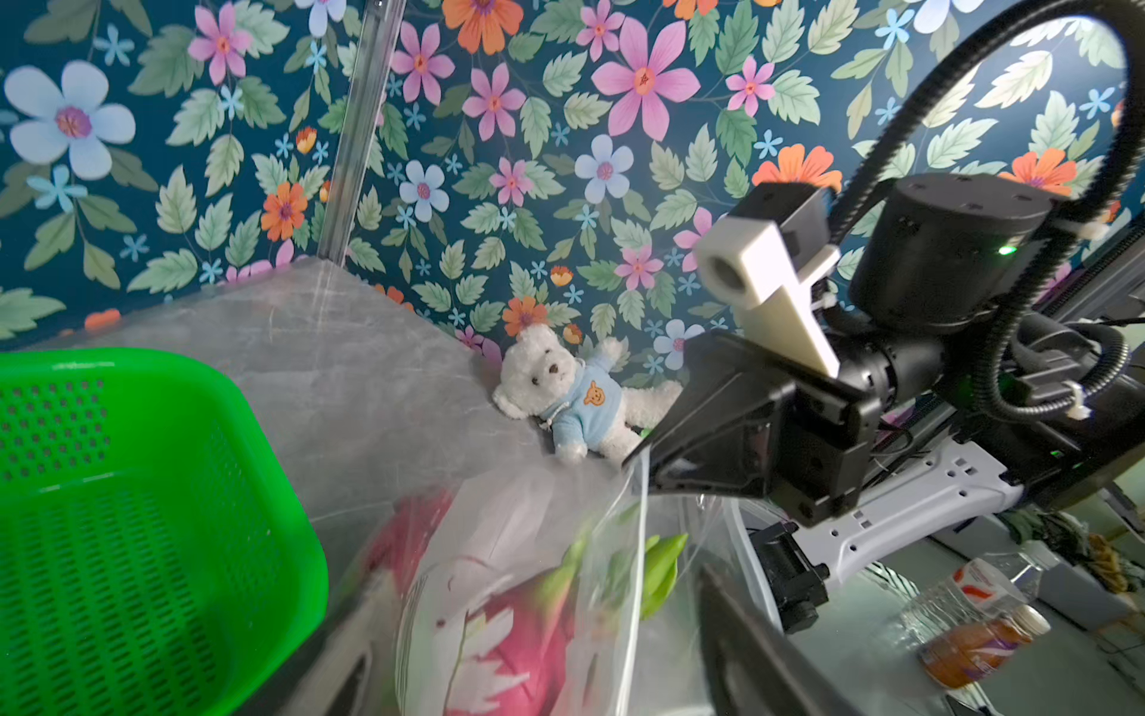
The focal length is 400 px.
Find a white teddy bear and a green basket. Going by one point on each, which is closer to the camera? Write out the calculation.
White teddy bear: at (554, 386), depth ~ 59.3 cm
Green basket: at (164, 585), depth ~ 28.6 cm
Comparison: 28.6 < 59.3
Closer: green basket
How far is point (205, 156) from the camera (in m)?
0.449
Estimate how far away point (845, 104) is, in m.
0.532
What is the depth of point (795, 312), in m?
0.174
